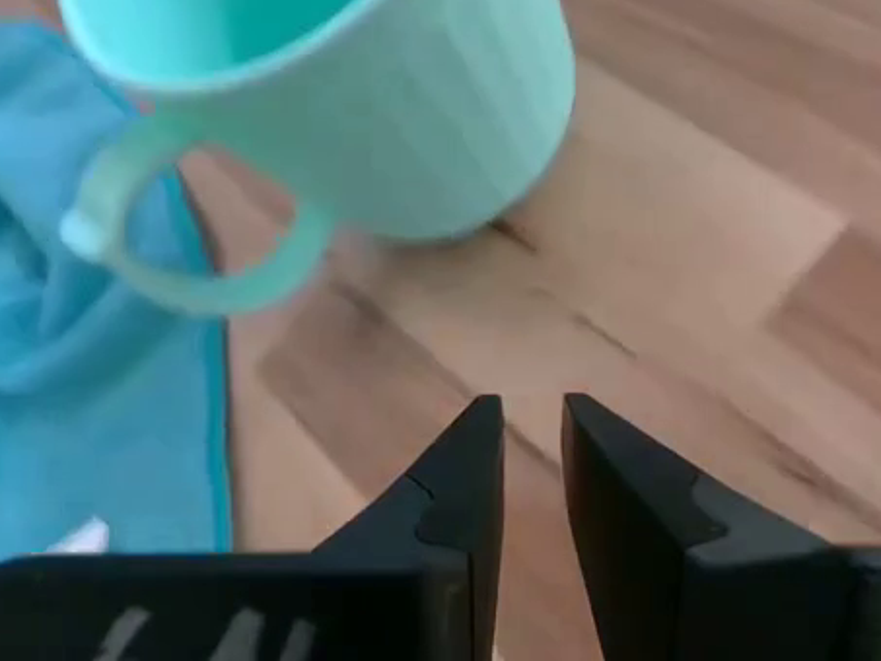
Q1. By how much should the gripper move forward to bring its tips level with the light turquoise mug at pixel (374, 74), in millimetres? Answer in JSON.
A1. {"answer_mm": 12}

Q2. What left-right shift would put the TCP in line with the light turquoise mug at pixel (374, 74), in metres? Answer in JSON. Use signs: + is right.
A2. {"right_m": -0.03}

